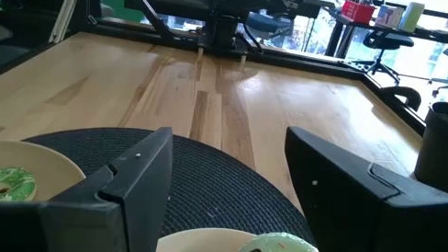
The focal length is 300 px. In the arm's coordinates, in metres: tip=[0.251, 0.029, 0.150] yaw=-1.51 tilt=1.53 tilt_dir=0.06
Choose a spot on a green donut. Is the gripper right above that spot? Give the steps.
Green donut: at (5, 184)
Where the gripper would land: below the picture
Offset right in the picture ≈ -0.162 m
Offset up in the picture ≈ 0.104 m
Picture right, in the arm's axes = (cos(yaw), sin(yaw)) = (cos(-1.51), sin(-1.51)) = (0.061, -0.998)
Picture up, in the arm's axes = (-sin(yaw), cos(yaw)) = (0.998, 0.061)
Move = offset right · picture right + offset up · picture up = -0.162 · (0.061, -0.998) + 0.104 · (0.998, 0.061) = (0.094, 0.168) m
New position = tip + move = (0.251, 0.029) + (0.094, 0.168) = (0.345, 0.197) m
Distance to move = √(0.094² + 0.168²) = 0.193 m
Lined up (within 0.02 m)? 0.193 ≥ 0.02, so no
